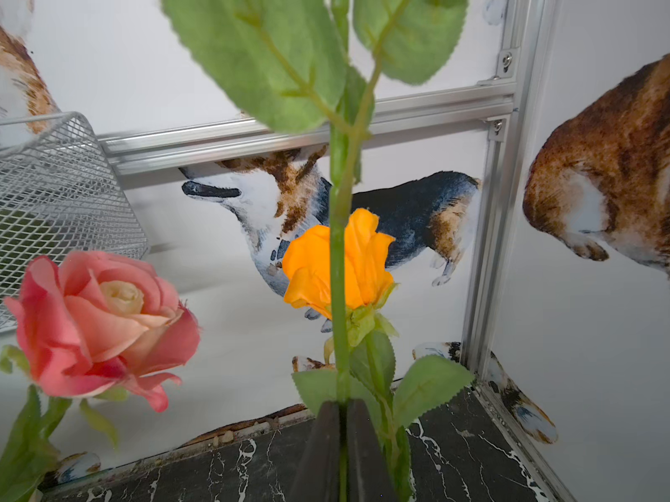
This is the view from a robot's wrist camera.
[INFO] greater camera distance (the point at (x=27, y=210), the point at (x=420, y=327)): point at (x=420, y=327)
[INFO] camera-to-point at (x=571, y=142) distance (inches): 11.2
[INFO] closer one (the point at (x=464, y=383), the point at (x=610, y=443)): point at (x=464, y=383)
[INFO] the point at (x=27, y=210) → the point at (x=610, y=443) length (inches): 24.6
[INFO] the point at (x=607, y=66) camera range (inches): 9.6
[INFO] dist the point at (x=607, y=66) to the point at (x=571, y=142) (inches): 2.5
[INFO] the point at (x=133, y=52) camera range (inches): 10.5
